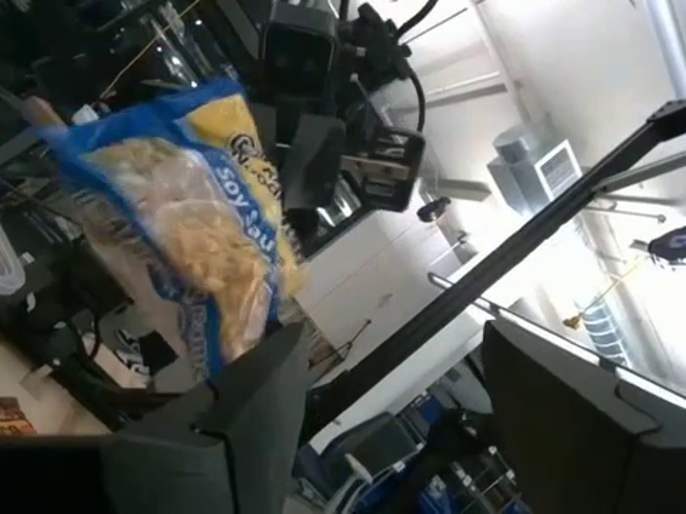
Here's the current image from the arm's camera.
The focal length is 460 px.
The snack bag at pixel (193, 227) or the spot at pixel (600, 439): which one is farther away from the camera?
The snack bag at pixel (193, 227) is further away.
Tell me the distance from the viewpoint to the spot at pixel (310, 53).
1.0 feet or so.
Under 20 feet from the camera, the spot at pixel (82, 57)? Reply YES or NO.
YES
